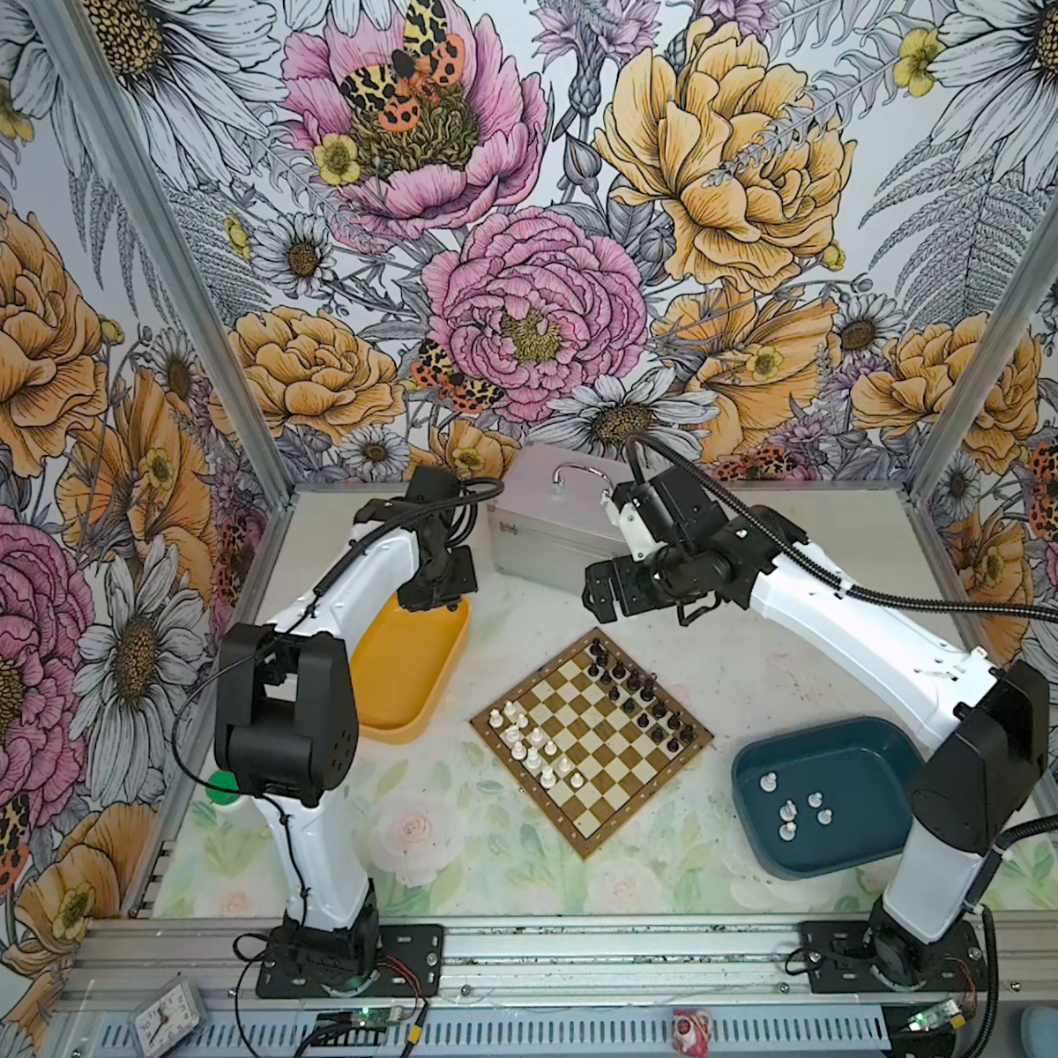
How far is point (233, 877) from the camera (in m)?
0.808
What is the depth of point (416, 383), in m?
1.121
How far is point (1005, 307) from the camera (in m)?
1.005
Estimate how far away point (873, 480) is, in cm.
129.7
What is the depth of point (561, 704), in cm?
94.9
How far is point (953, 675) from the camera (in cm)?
48.1
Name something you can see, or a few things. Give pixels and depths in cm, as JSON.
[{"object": "aluminium base rail", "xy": [720, 957], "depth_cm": 76.9}, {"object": "wooden chess board", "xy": [579, 739], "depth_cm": 91.3}]
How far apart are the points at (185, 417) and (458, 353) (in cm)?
41.4
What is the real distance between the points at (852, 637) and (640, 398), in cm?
71.2
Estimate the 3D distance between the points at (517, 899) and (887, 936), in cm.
40.2
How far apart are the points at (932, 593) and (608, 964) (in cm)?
76.3
